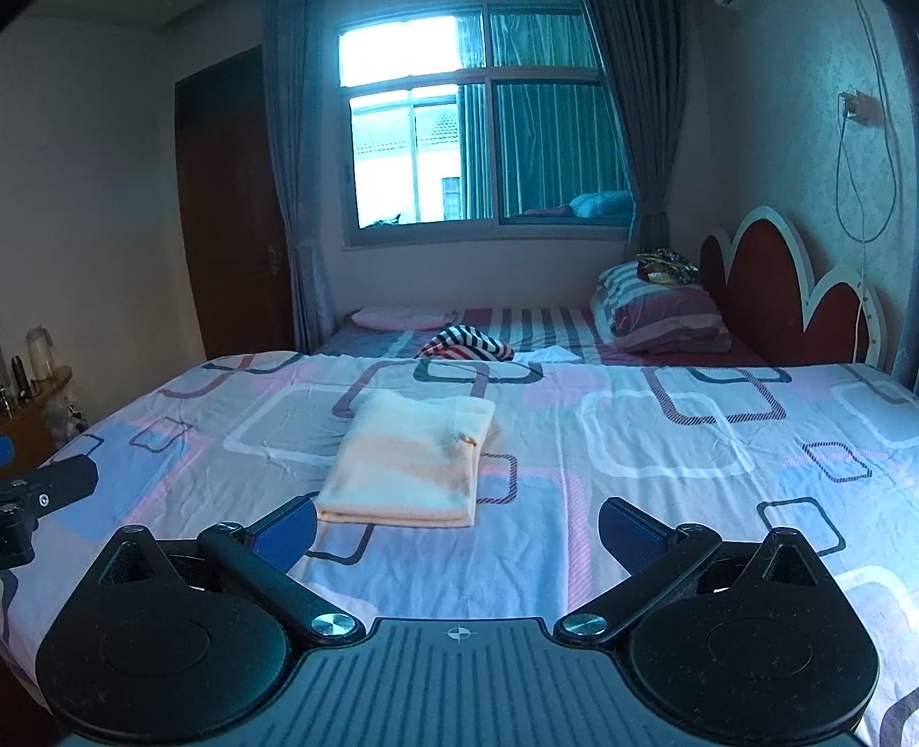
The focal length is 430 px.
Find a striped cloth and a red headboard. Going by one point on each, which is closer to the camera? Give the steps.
Striped cloth: pixel (467, 342), depth ≈ 136.6 cm
Red headboard: pixel (793, 293), depth ≈ 117.0 cm
Compare the depths: 117.0 < 136.6
Closer to the camera: red headboard
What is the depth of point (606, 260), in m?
2.166
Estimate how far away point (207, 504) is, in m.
0.495
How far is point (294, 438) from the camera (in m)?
0.651
